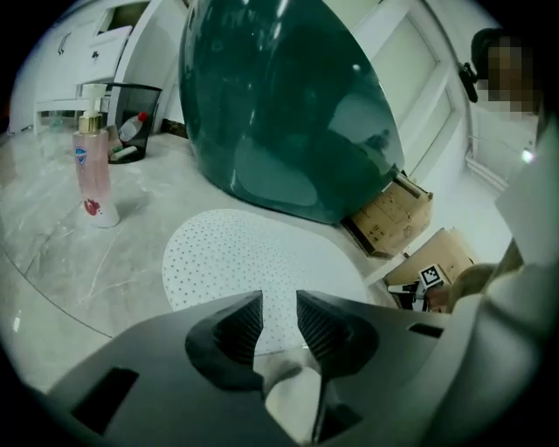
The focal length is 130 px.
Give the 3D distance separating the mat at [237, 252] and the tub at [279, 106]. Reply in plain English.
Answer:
The real-world distance between the mat at [237, 252] and the tub at [279, 106] is approximately 35.7 cm.
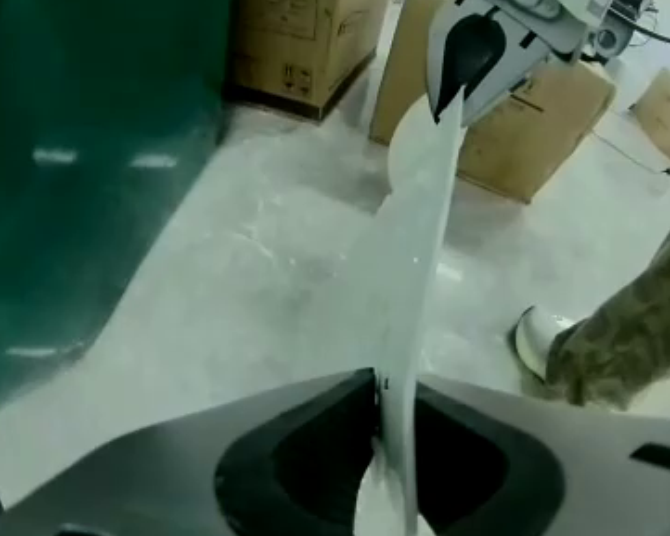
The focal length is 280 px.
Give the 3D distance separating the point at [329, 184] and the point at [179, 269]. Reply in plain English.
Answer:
The real-world distance between the point at [329, 184] and the point at [179, 269] is approximately 41.4 cm.
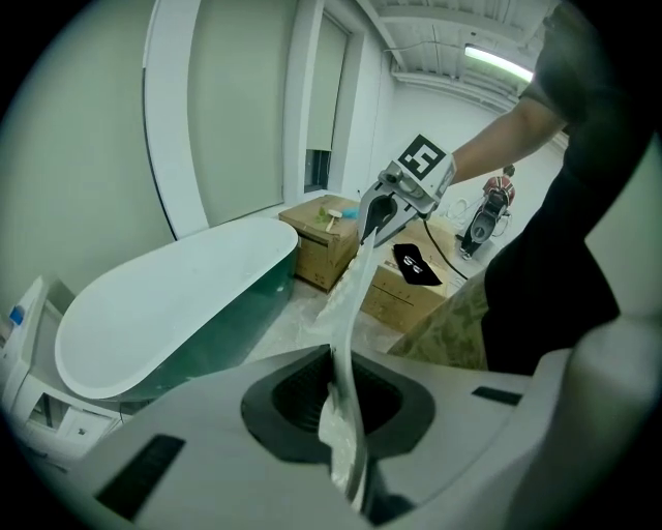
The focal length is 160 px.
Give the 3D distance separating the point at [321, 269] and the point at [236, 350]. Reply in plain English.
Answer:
The real-world distance between the point at [321, 269] and the point at [236, 350] is approximately 71.8 cm.
